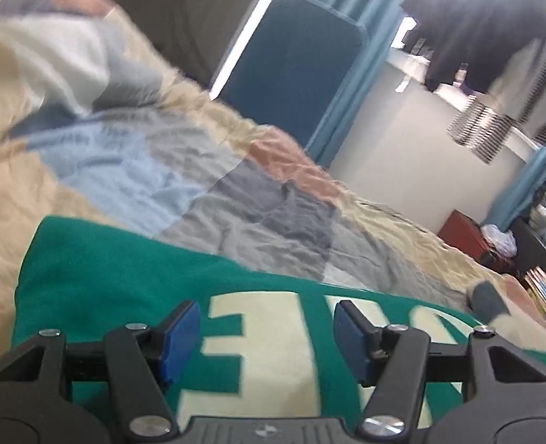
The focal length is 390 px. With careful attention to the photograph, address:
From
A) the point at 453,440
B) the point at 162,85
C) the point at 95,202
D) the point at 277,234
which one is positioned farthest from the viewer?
the point at 162,85

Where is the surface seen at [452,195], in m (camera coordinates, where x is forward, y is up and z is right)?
(2.477, 0.174, 1.210)

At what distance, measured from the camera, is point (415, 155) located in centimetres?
237.8

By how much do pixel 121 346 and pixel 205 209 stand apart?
1.377 feet

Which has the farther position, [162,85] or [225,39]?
[225,39]

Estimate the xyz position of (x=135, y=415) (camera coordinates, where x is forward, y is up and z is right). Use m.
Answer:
(0.063, -0.035, -0.025)

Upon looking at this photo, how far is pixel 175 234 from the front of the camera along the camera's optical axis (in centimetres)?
43.1

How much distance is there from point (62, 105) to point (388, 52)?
81.61 inches

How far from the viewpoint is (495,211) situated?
8.040 feet

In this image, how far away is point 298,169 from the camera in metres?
0.731

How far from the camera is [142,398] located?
69mm

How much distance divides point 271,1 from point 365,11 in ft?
3.262

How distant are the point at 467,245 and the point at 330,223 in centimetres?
199.4

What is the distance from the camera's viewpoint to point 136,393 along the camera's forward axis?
70 mm

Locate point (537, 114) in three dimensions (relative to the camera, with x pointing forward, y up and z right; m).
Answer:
(1.575, 0.521, 1.293)

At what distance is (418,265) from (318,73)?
0.895 metres

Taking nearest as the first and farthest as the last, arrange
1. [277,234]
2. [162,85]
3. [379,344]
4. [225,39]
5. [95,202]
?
1. [379,344]
2. [95,202]
3. [277,234]
4. [162,85]
5. [225,39]

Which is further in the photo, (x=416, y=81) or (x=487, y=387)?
(x=416, y=81)

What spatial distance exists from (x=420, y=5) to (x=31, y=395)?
78.29 inches

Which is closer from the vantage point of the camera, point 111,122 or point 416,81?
point 111,122

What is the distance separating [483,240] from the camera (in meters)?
2.169

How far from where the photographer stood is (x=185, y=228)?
1.483 feet

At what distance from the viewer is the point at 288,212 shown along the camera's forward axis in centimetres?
59.8
